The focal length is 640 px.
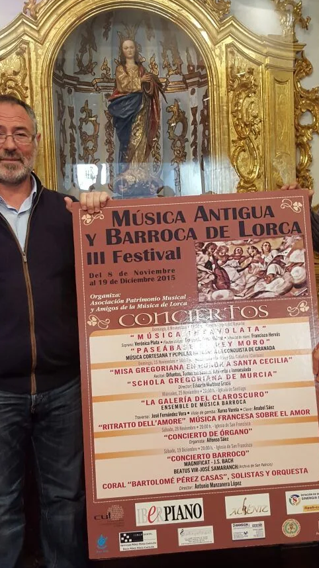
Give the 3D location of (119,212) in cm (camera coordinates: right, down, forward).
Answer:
(-11, -20, 177)

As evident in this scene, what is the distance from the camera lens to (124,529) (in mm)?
1787

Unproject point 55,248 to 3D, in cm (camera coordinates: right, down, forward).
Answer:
(-29, -10, 179)

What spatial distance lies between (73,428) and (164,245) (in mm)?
588

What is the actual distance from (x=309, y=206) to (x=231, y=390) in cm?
56

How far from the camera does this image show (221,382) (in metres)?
1.78

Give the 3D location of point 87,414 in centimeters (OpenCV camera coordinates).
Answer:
(-19, 35, 177)

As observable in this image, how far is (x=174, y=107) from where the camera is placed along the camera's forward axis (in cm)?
306

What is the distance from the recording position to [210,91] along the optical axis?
2.97 metres

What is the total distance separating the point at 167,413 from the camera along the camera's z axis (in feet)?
5.85

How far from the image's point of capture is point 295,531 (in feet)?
5.88

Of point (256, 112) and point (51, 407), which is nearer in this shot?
point (51, 407)

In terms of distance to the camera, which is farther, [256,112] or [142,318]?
[256,112]

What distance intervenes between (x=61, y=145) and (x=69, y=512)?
169 cm

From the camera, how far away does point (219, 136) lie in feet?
9.73

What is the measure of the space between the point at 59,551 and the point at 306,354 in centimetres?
92

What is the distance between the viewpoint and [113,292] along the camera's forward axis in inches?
69.3

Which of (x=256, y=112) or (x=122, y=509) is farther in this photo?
(x=256, y=112)

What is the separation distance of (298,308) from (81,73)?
182cm

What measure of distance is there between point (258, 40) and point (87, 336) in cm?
185

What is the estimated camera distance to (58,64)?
9.66ft
